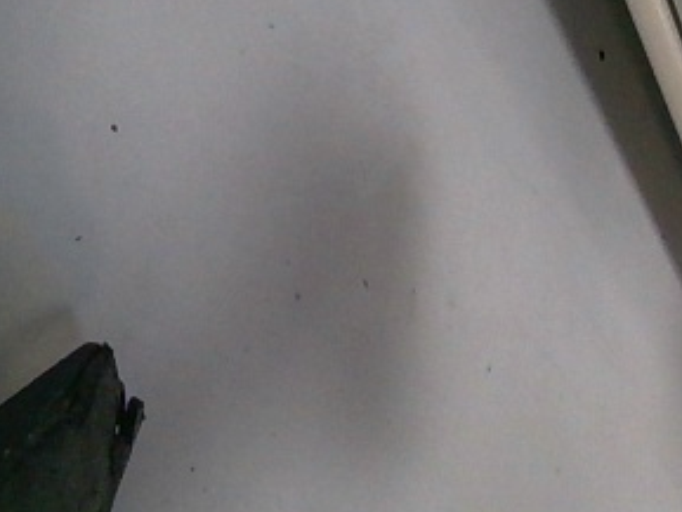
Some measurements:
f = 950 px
Prompt: How much distance separates the camera from the spot at <513, 494>? Use a full sentence.
Response: In this image, the depth of the spot at <513, 494> is roughly 206 mm.

Prompt: Work out how far the spot at <513, 494> is from the spot at <348, 435>. Use a full sentence.
Response: The spot at <348, 435> lies at a distance from the spot at <513, 494> of about 66 mm.

Prompt: Is the spot at <282, 435> further away from the camera than the spot at <53, 38>? Write 1 for yes and 0 for no.
Response: 1

Prompt: How far apart, point to point, are the spot at <553, 130> and the spot at <53, 38>? Reply in plain English.
Response: Straight-line distance, the spot at <553, 130> to the spot at <53, 38>: 151 mm.

Prompt: From the camera's point of view, is the spot at <348, 435> more than 400 mm away? Write 1 for yes and 0 for no.
Response: 0

Prompt: I'd like the distance from the camera to the spot at <90, 491>. Use a full sentence.
Response: From where the picture was taken, the spot at <90, 491> is about 96 mm away.

